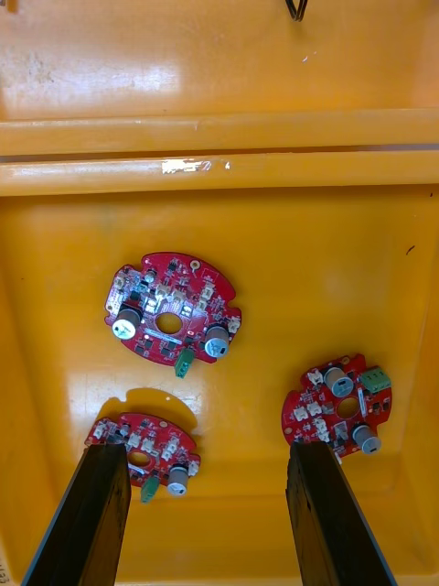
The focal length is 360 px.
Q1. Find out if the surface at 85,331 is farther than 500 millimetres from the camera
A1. No.

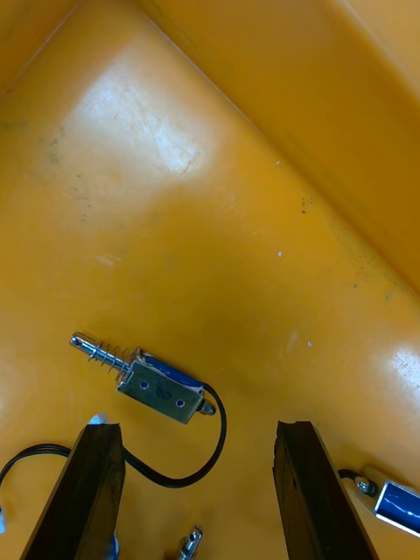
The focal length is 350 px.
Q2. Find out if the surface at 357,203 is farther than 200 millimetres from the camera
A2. No.

